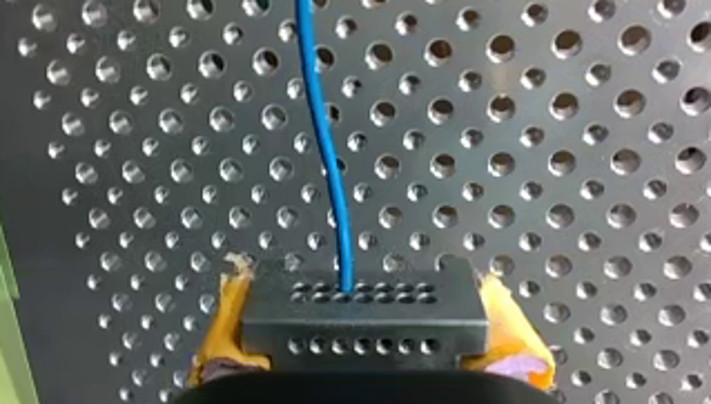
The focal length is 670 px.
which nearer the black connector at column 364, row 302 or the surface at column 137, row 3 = The black connector at column 364, row 302
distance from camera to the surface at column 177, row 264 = 11 in
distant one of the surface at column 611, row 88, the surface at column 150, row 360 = The surface at column 150, row 360
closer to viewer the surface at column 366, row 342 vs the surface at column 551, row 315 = The surface at column 366, row 342
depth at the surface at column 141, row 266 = 11 in
